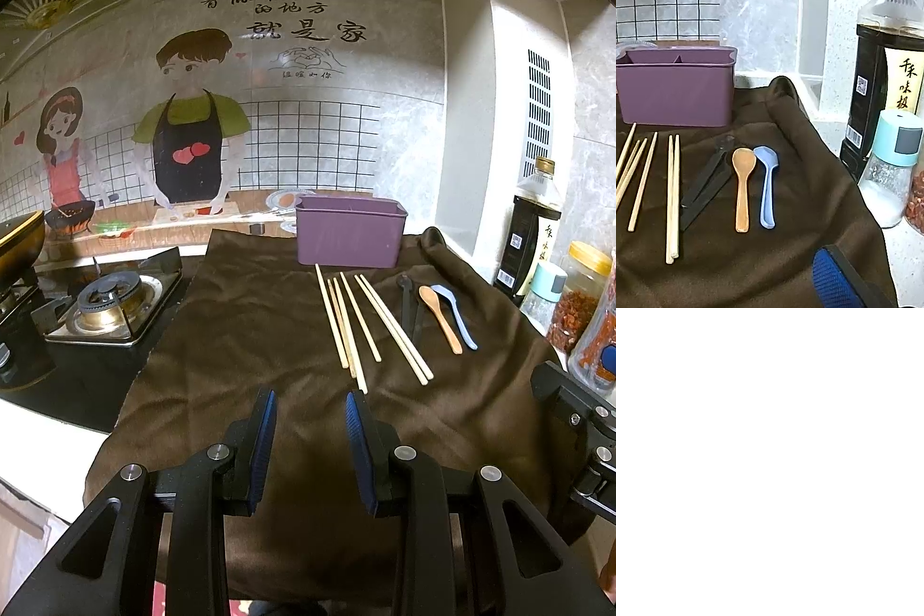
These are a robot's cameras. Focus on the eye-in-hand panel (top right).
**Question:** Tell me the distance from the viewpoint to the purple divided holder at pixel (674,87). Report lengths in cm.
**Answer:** 46.0 cm

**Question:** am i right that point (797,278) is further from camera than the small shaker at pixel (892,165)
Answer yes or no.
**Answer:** no

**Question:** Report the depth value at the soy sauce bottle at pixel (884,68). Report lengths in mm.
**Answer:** 336 mm

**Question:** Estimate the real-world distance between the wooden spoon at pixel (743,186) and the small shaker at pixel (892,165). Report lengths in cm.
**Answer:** 16.3 cm

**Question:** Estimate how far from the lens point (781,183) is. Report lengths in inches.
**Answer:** 15.1 in

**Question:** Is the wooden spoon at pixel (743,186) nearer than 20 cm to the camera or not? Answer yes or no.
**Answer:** no

